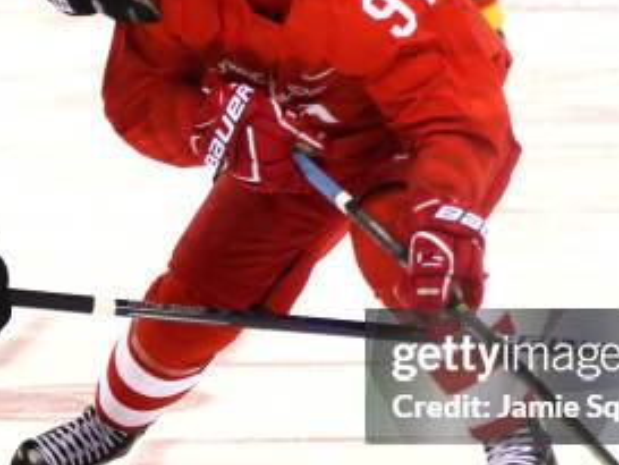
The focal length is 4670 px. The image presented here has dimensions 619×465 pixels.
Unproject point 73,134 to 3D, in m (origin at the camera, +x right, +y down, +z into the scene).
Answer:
(-0.60, -0.25, 11.89)

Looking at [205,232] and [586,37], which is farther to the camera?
[586,37]

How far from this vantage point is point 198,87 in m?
6.13

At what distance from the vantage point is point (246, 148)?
19.3 feet

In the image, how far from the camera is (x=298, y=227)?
6149mm

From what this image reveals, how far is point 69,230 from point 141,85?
3.65 metres

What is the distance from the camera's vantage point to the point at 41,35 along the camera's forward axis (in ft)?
51.8

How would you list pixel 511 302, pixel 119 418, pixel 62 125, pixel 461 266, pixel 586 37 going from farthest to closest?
pixel 586 37 → pixel 62 125 → pixel 511 302 → pixel 119 418 → pixel 461 266

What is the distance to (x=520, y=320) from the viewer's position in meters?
7.84

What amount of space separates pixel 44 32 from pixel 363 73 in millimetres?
10262

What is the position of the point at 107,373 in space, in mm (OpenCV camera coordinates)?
(-277, 193, 6423)

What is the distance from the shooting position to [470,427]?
5989 millimetres

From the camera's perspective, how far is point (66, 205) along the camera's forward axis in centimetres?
1017

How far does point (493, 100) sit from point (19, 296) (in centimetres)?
63

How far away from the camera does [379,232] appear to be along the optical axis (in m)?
5.62

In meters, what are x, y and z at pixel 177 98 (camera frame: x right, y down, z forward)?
(-0.17, -0.17, 6.00)

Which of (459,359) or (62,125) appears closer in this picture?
(459,359)

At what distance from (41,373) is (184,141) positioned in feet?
5.49

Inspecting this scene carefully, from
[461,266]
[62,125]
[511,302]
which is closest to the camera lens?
[461,266]

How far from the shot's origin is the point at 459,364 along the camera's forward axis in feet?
18.9

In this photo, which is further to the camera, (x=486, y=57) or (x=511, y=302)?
(x=511, y=302)

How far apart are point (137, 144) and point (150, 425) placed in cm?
60

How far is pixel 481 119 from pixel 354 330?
1.06ft
